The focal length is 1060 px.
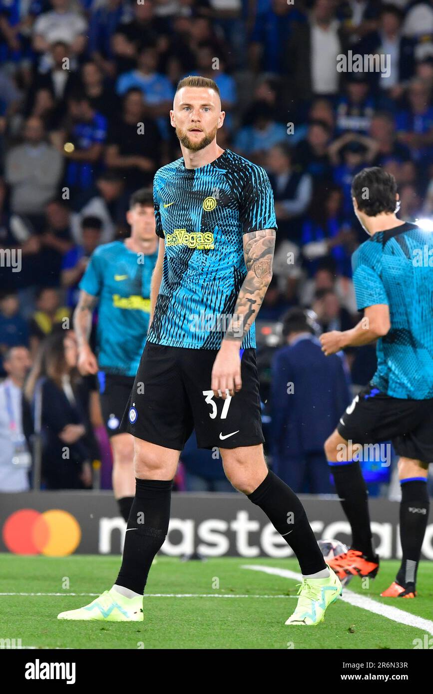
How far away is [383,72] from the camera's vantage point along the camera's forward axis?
1434 centimetres

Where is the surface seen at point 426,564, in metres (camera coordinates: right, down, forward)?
(1.66, 1.72, 8.43)

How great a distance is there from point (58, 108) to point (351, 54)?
3936 mm

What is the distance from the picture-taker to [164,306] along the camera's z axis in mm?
4578

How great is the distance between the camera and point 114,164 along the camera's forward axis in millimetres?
13094

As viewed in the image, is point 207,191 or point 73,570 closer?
point 207,191

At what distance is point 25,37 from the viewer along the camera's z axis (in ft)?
46.6

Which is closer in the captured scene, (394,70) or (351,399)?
(351,399)

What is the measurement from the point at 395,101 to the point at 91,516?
25.2 feet

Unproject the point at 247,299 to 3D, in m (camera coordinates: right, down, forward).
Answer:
(0.13, -0.19, 4.33)

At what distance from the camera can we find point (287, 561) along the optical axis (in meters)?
8.38

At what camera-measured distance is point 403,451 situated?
5973 millimetres

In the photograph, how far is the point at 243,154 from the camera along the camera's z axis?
44.4 feet

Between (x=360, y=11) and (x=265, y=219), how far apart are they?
11.0 m

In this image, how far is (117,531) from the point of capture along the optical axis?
8984mm

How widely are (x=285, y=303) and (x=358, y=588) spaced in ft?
20.2

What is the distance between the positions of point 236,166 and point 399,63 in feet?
35.0

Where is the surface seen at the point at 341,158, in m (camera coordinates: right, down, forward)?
(1.55, -2.35, 13.21)

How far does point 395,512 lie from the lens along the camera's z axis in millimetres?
8898

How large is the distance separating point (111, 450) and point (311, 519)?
2448mm
